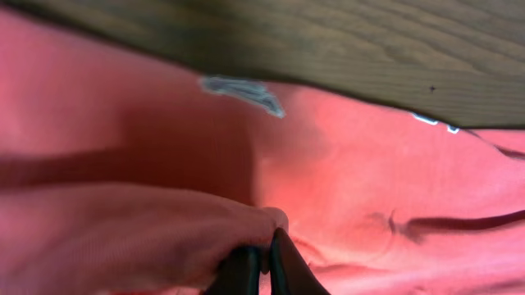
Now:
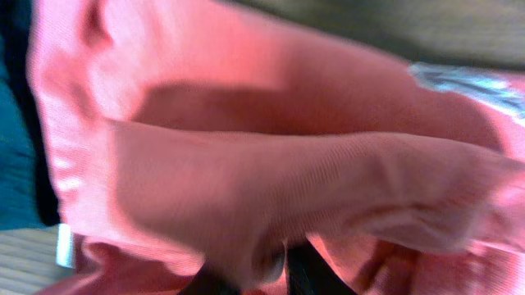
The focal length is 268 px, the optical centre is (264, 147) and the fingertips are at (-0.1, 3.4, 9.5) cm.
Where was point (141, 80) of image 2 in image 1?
out of view
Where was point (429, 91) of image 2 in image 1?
[209, 94]
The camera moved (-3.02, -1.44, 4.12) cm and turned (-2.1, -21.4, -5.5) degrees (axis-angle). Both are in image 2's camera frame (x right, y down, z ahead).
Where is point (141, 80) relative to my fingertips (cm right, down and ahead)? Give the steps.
In image 1: out of view, so can't triangulate
Depth ≈ 10.7 cm
Right of the camera = (x − centre x) × depth / focal length = (141 − 264) × 10.7 / 268 = -4.9 cm
Down from the camera = (y − centre y) × depth / focal length = (80 − 147) × 10.7 / 268 = -2.7 cm
From the fingertips = (right, down, depth) − fingertips = (-4.9, -2.7, 10.7) − (-0.1, 3.4, 9.5) = (-4.8, -6.1, 1.2) cm
Would the fingertips close on that exact spot? no
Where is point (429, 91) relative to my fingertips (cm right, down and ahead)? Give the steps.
In image 1: (209, 94)
Lens distortion: small
Without the rotation = (209, 94) rotated by (2.1, 21.4, 5.5) degrees = (316, 84)
Disparity in x = 316 − 429 = -113 px
Pixels from centre = 316 − 264 = 52 px
Depth = (focal length × move right − pixels from centre × move ahead) / disparity = (268 × (-3.02) − 52 × 4.12) / (-113) = (-809.36 − 214.24) / (-113) = -1023.6 / (-113) = 9.1 cm
Right of the camera = (x − centre x) × depth / focal length = (429 − 264) × 9.1 / 268 = 5.6 cm
Down from the camera = (y − centre y) × depth / focal length = (91 − 147) × 9.1 / 268 = -1.9 cm
From the fingertips = (right, down, depth) − fingertips = (5.6, -1.9, 9.1) − (-0.1, 3.4, 9.5) = (5.7, -5.3, -0.4) cm
Would the fingertips close on that exact spot? no
